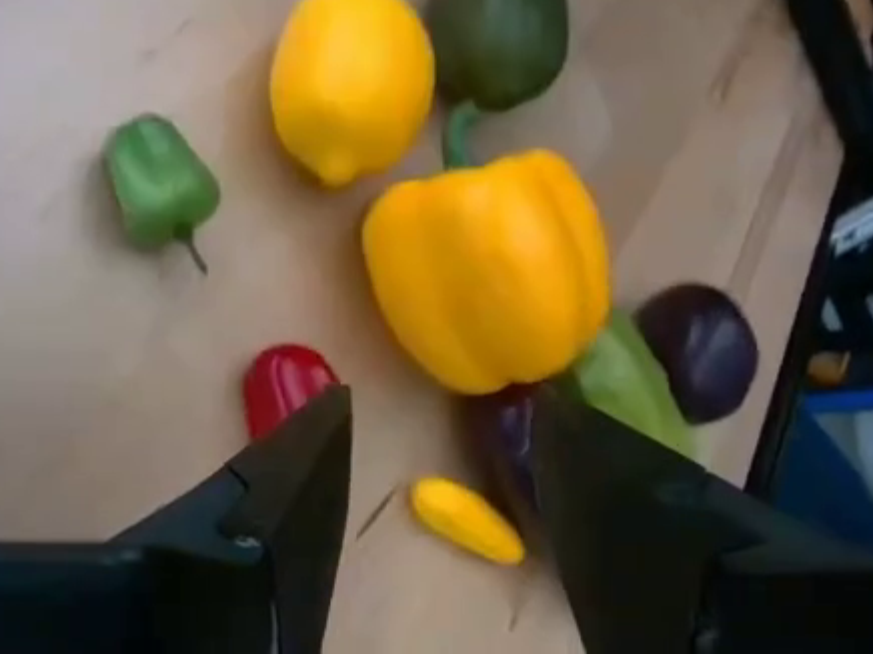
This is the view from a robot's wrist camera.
Input: Does the eggplant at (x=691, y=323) sit sideways between the red pepper at (x=291, y=375) and the image's left edge?
Output: no
Input: Which side of the eggplant, left or right in the image, would need padding to protect it from a sideways knock against the red pepper at (x=291, y=375)?
Output: left
Input: If you ran a tape measure from the lens to each object, which of the red pepper at (x=291, y=375) or the eggplant would give the larger reading?
Output: the eggplant
Input: If this scene were split into depth-ordered layers for compositing, would the layer for the red pepper at (x=291, y=375) sit above the layer for the eggplant?
Output: yes
